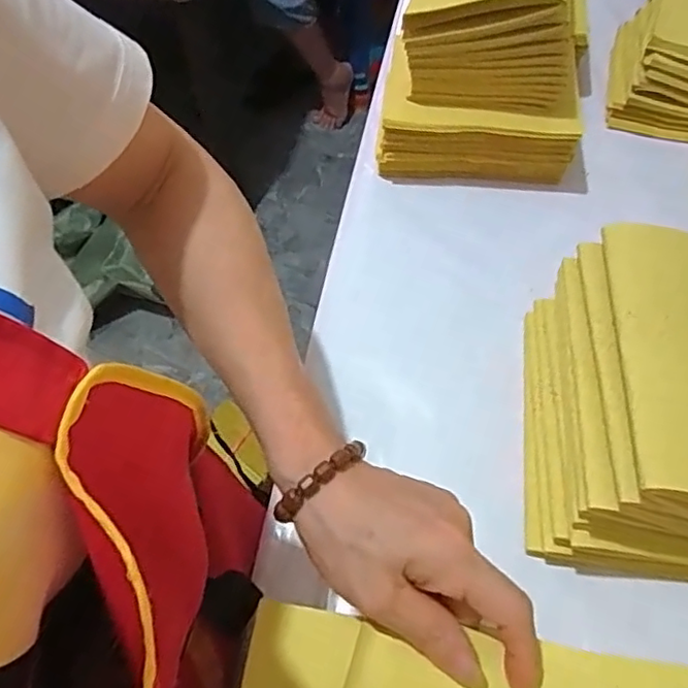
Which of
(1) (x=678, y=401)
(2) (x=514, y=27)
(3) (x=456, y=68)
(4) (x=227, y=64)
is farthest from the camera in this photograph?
(4) (x=227, y=64)

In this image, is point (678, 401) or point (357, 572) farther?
point (678, 401)

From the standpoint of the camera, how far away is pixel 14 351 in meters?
0.16

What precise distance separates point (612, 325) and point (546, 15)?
220 mm

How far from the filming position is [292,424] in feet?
1.00

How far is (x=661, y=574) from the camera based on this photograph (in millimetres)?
372

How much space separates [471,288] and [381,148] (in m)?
0.14

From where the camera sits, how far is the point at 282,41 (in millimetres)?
1485

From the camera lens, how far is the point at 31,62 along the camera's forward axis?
22.5 centimetres

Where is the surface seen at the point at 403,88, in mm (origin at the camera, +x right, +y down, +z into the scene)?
(50, -213, 479)

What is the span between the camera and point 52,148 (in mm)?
255

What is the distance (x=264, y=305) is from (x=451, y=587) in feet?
0.52

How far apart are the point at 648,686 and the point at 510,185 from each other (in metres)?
0.37

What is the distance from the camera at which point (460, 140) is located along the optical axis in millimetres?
490

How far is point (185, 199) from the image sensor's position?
0.32m

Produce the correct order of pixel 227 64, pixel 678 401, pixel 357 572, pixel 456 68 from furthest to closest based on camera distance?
1. pixel 227 64
2. pixel 456 68
3. pixel 678 401
4. pixel 357 572

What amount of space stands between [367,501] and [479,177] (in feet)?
1.11

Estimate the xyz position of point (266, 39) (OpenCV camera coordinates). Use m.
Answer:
(-0.198, -0.782, 1.468)

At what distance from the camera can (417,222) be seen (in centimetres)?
51.6

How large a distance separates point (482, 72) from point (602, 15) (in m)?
0.37

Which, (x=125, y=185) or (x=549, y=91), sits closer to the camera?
(x=125, y=185)

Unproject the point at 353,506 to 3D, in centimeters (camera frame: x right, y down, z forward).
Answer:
(0.4, 6.9, 28.8)

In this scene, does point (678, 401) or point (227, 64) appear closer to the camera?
point (678, 401)
